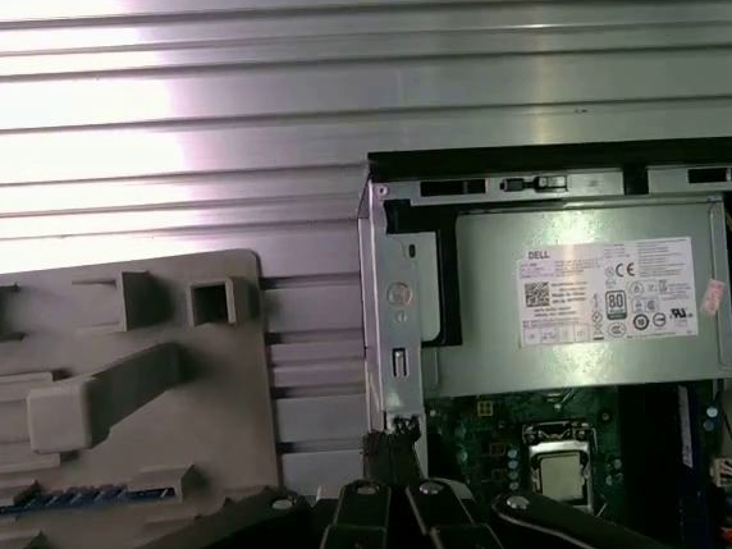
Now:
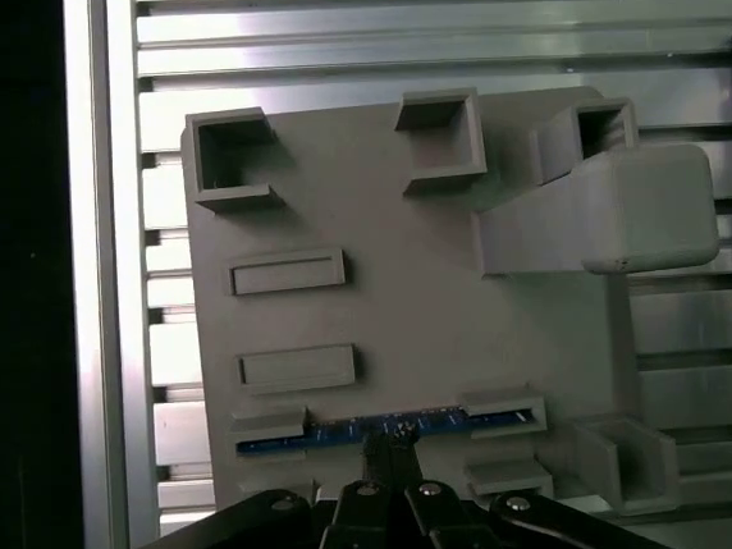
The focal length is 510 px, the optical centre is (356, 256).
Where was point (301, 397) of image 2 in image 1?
[25, 475]
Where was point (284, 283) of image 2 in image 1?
[13, 396]
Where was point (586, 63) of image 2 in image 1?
[248, 229]
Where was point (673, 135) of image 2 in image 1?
[313, 281]
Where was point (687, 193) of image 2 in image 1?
[71, 415]
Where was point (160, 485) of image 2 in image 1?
out of view
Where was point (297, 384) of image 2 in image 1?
[20, 468]
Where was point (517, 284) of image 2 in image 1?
[186, 394]
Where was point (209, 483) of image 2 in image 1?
out of view
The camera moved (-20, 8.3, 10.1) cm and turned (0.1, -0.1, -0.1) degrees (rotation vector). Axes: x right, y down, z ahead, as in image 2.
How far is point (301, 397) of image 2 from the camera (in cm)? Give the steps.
Match in image 1: (25, 475)
Lens distortion: small
With the camera's turn undone = (25, 475) rotated by (-0.1, 0.1, 0.1) degrees = (26, 475)
Disparity in x = 26 - 301 = -275 px
Pixels from centre = 26 - 356 = -330 px
Depth = (focal length * move right - pixels from centre * move ahead) / disparity = (510 * (-20) - (-330) * 10.1) / (-275) = (-10200 - (-3333)) / (-275) = -6867 / (-275) = 25.0 cm
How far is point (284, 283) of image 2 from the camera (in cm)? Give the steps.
Match in image 1: (13, 396)
Lens distortion: small
With the camera's turn undone = (13, 396) rotated by (-0.1, 0.1, 0.1) degrees = (14, 396)
Disparity in x = 14 - 284 = -270 px
Pixels from centre = 14 - 356 = -342 px
Depth = (focal length * move right - pixels from centre * move ahead) / disparity = (510 * (-20) - (-342) * 10.1) / (-270) = (-10200 - (-3454.2)) / (-270) = -6745.8 / (-270) = 25.0 cm
